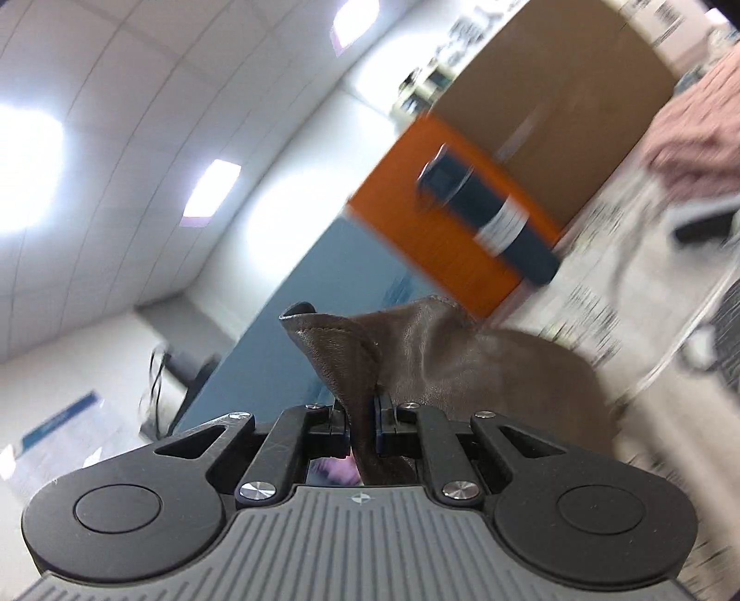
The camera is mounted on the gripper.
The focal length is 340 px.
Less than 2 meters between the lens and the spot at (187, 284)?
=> no
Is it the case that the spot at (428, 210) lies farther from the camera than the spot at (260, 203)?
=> no
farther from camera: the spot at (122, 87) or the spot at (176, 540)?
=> the spot at (122, 87)
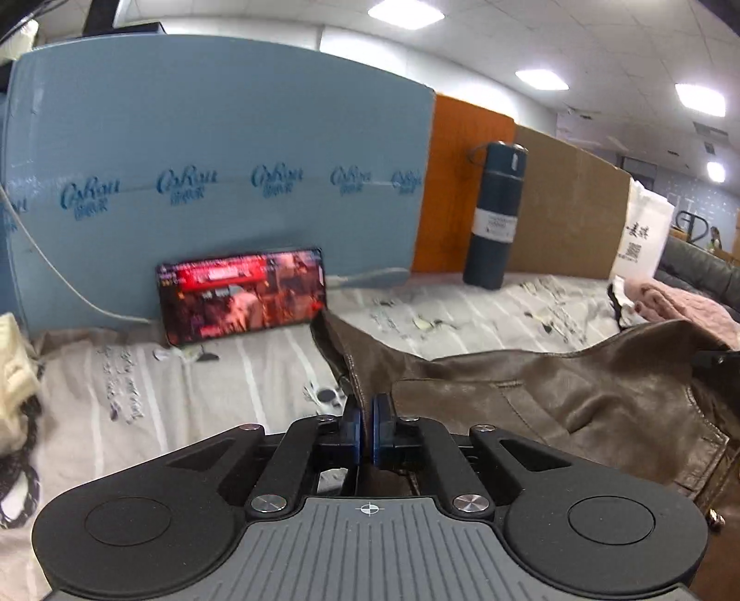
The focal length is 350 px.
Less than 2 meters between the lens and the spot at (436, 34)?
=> no
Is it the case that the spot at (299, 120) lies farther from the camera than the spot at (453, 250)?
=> no
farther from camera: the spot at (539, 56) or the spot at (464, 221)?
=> the spot at (539, 56)
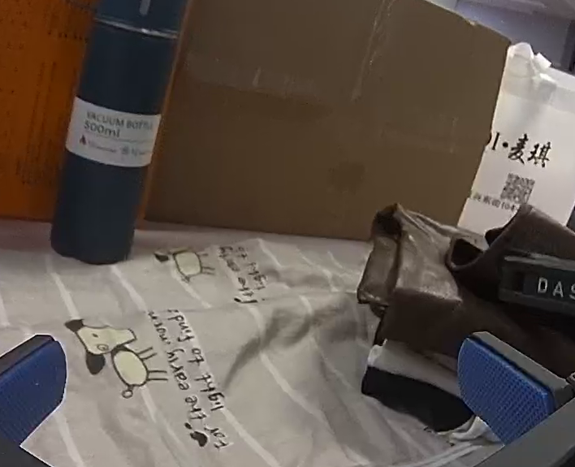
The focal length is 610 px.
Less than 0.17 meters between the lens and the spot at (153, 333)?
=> no
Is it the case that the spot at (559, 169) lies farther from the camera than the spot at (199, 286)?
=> yes
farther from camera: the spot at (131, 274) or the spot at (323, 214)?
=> the spot at (323, 214)
